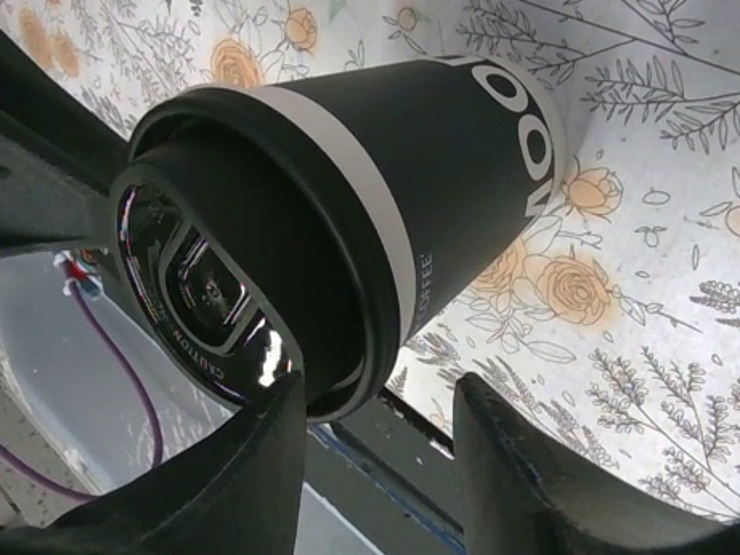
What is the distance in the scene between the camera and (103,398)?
0.69 m

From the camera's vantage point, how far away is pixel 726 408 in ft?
0.74

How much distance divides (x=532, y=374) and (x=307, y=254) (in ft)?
0.53

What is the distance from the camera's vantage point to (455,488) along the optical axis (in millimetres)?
349

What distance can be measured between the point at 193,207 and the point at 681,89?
14.1 cm

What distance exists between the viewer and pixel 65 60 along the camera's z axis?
447mm

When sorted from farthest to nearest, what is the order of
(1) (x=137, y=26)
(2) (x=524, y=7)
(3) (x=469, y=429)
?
(1) (x=137, y=26)
(2) (x=524, y=7)
(3) (x=469, y=429)

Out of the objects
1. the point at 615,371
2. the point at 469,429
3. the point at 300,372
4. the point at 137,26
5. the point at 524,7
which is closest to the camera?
the point at 469,429

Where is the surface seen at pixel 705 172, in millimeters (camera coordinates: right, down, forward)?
(98, -31, 200)

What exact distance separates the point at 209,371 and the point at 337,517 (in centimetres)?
29.3

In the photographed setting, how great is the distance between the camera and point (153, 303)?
18.5 cm

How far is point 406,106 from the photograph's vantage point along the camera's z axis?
0.587ft

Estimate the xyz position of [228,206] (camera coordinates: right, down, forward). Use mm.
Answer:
(-29, -14, 143)

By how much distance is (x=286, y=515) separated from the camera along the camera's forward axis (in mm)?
116

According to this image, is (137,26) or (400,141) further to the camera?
(137,26)

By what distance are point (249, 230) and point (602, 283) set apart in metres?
0.14

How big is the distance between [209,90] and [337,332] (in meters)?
0.06

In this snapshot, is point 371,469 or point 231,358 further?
point 371,469

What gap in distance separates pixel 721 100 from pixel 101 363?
588mm

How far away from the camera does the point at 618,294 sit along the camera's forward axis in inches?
9.34

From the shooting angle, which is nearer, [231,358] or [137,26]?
[231,358]

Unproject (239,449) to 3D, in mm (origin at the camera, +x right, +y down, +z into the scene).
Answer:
(-18, 24, 96)

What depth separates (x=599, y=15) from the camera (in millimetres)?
203
